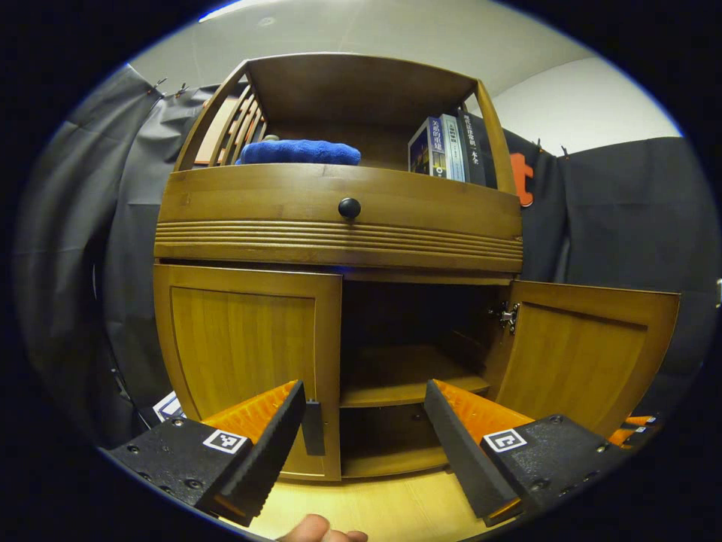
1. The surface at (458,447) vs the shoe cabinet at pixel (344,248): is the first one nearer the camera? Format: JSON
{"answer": true}
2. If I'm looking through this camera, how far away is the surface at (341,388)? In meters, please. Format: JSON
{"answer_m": 0.34}
